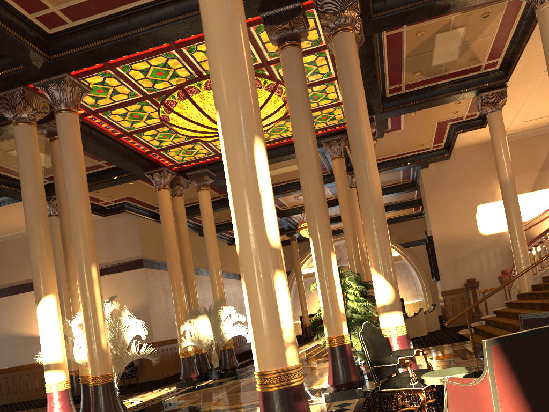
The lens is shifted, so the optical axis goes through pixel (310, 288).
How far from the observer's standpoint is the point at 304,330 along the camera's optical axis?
26237 millimetres

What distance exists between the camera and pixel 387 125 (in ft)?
42.9

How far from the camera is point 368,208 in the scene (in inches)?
266

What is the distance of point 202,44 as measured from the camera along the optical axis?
8000 millimetres

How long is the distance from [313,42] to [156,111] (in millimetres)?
3743

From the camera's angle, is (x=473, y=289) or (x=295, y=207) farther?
(x=295, y=207)

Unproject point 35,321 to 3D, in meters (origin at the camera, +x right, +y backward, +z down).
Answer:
(-10.27, -17.36, 1.19)

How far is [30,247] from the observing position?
7.80 metres

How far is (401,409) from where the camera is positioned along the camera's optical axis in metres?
5.14

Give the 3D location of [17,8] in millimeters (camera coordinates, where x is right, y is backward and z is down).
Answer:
(-4127, -6461, -3882)

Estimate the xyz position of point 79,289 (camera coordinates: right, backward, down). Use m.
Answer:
(-3.80, -7.63, 0.01)

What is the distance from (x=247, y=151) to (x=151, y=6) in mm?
4923

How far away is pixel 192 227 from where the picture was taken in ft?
67.4

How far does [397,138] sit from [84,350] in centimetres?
1065

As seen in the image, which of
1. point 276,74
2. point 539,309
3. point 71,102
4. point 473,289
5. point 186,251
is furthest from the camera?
point 473,289

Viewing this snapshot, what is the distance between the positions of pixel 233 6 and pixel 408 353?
386cm

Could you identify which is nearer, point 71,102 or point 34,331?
point 71,102

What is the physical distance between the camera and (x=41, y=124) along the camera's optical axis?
28.4 feet

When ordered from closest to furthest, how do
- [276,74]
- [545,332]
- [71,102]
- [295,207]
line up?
1. [545,332]
2. [71,102]
3. [276,74]
4. [295,207]

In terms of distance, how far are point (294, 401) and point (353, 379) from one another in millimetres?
3393

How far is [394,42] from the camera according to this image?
354 inches

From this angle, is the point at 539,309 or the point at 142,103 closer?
the point at 539,309

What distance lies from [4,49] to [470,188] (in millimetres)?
14328
